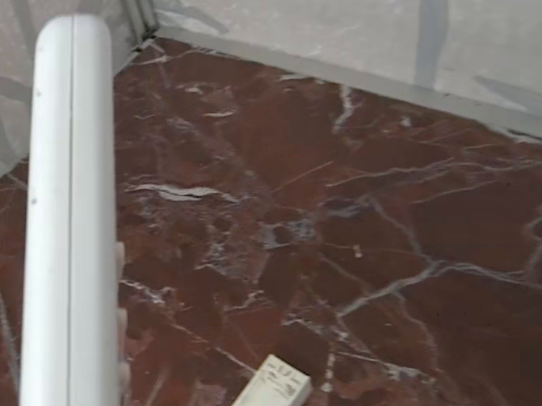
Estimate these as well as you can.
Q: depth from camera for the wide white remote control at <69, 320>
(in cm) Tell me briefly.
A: The camera is 7.9 centimetres from the wide white remote control at <69, 320>.
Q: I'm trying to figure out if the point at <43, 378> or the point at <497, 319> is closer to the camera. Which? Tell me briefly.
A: The closer one is the point at <43, 378>.
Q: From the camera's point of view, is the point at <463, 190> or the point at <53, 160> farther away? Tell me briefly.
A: The point at <463, 190> is deeper.
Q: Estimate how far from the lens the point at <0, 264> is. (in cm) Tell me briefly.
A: The camera is 52.8 centimetres from the point at <0, 264>.
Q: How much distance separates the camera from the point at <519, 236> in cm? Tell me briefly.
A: 48.0 centimetres, roughly.
